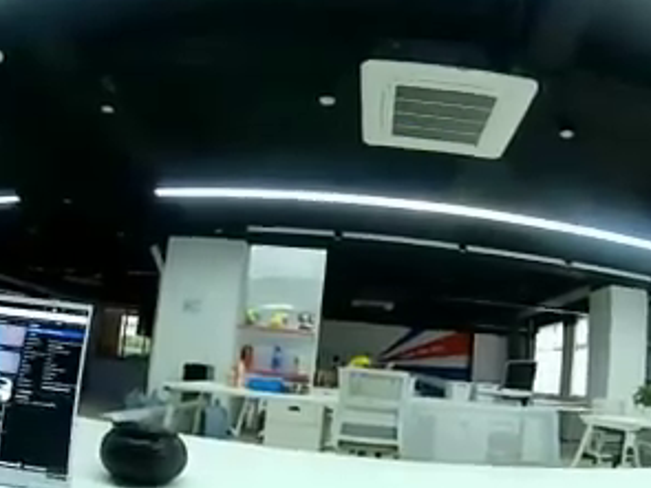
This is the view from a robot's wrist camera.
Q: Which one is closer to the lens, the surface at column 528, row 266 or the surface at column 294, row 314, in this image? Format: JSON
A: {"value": "surface at column 294, row 314"}
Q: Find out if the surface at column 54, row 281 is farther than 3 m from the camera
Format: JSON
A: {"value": true}
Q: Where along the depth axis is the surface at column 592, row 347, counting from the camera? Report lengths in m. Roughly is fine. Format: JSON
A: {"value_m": 5.5}
